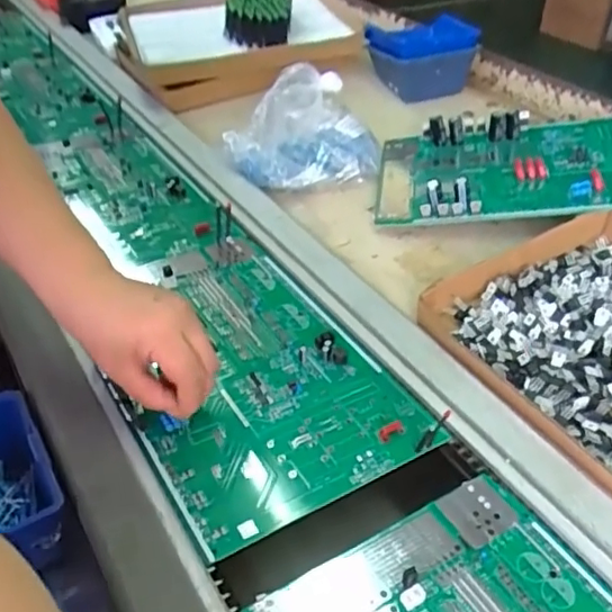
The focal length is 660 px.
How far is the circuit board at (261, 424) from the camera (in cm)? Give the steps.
Edge pixels: (199, 269), (332, 503)
True span ≈ 21.2 cm
Span in the image = √((332 - 199)² + (503 - 269)²) = 269 px
Distance from the camera = focal length × true span / span in the image = 660 × 21.2 / 269 = 52.0 cm
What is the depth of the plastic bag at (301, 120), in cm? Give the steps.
Edge pixels: (223, 143), (378, 143)
True span ≈ 17.2 cm
Span in the image = 378 - 223 = 155 px
Distance from the camera = focal length × true span / span in the image = 660 × 17.2 / 155 = 73.2 cm
